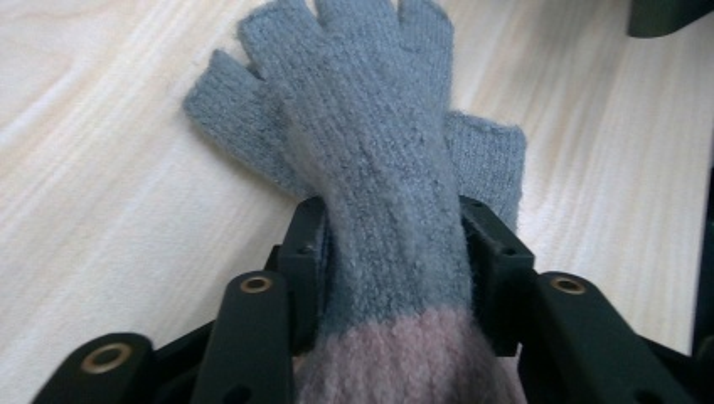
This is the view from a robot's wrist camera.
Operator: Give me the range from the camera to point (123, 186). Reply in plain English.
Robot: 10.9 cm, roughly.
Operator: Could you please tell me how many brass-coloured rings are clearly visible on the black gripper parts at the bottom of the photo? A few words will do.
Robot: Two brass-coloured rings
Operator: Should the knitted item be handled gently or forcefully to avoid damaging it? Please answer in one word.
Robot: Gently
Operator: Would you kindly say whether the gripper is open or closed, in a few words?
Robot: Closed around the knitted item
Operator: Determine the distance from point (123, 186) to the spot at (378, 194). Reply in plain English.
Robot: It comes to 8.0 cm.
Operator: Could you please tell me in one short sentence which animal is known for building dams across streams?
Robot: Beavers are known for building dams across streams.
Operator: What depth would a depth sensor at the camera report for point (73, 211)? Reply in plain English.
Robot: Maybe 10.4 cm.
